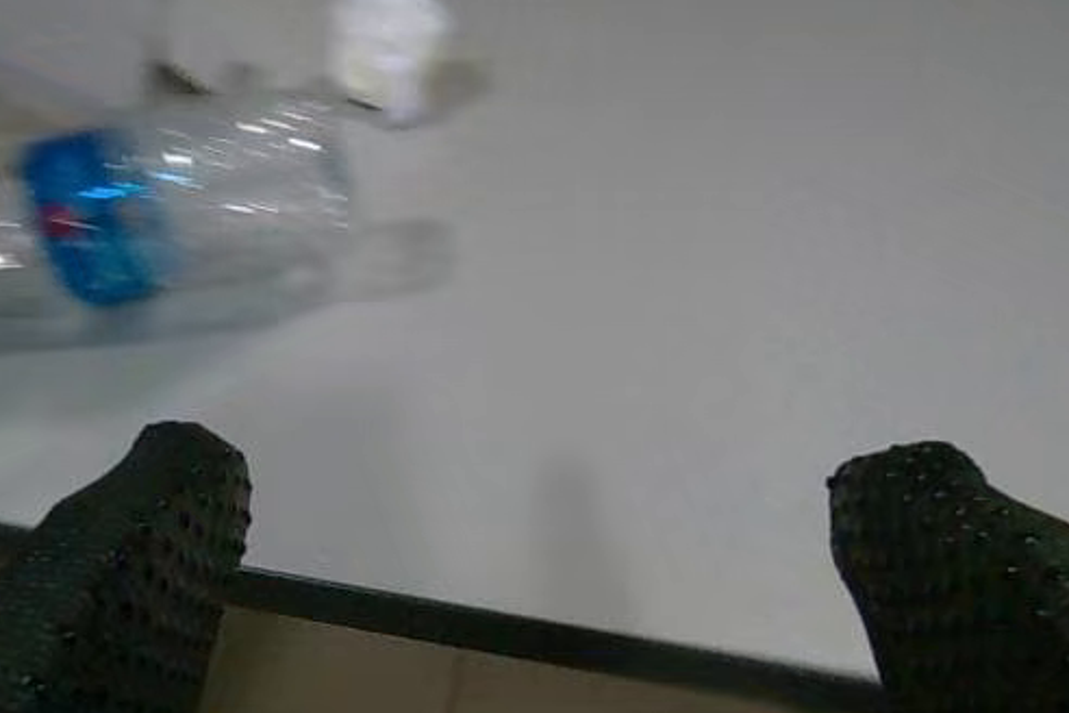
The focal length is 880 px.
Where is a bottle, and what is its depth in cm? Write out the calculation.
Position in the image: (190, 216)
Edge pixels: (80, 131), (105, 340)
Apparent size = sqrt((105 - 80)^2 + (340 - 131)^2) = 210 px
Physical size: about 6.0 cm
Depth = focal length * physical size / apparent size = 880 * 6.0 / 210 = 25.1 cm
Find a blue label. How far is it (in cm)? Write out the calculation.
Position in the image: (98, 211)
Edge pixels: (73, 133), (123, 301)
Apparent size = sqrt((123 - 73)^2 + (301 - 133)^2) = 175 px
Physical size: about 4.9 cm
Depth = focal length * physical size / apparent size = 880 * 4.9 / 175 = 24.6 cm
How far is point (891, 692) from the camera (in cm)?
8.5
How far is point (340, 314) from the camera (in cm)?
26.5
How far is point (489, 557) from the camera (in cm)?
20.2
